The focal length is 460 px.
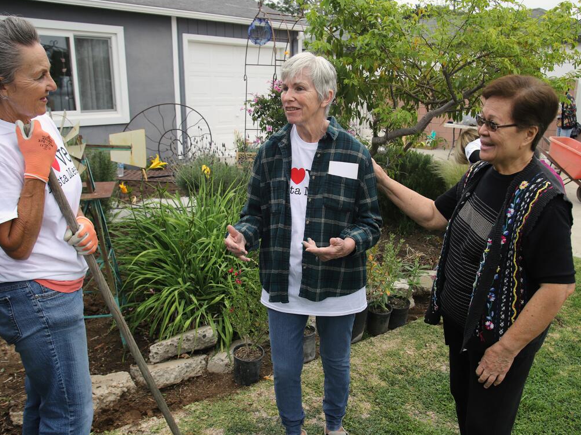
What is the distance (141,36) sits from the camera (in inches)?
342

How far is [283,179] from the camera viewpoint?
2099 mm

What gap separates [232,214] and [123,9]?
5.96 metres

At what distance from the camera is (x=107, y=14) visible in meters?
8.23

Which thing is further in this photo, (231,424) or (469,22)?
(469,22)

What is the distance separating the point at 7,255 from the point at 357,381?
223 cm

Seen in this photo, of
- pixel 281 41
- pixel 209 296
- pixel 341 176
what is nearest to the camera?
pixel 341 176

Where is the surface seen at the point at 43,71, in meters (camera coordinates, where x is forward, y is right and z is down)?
(1.66, -0.86, -0.51)

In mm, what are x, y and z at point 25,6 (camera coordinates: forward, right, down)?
(7436, -4133, -3306)

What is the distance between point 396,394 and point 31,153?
2439mm

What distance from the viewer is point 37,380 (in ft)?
5.65

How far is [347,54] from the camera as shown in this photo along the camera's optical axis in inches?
192

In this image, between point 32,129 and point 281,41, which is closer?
point 32,129

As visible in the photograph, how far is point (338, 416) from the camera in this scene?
2367mm

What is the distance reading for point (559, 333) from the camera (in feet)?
12.1

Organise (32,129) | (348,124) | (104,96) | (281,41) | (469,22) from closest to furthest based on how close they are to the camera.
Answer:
(32,129), (469,22), (348,124), (104,96), (281,41)

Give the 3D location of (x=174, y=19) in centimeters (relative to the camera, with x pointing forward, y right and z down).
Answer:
(894, -220, -378)

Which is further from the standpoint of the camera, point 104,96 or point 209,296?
point 104,96

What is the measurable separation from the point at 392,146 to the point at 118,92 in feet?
18.2

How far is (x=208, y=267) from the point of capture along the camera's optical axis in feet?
11.4

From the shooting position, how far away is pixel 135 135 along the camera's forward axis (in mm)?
5239

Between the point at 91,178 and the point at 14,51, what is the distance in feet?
6.23

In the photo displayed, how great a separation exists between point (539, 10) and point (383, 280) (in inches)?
569
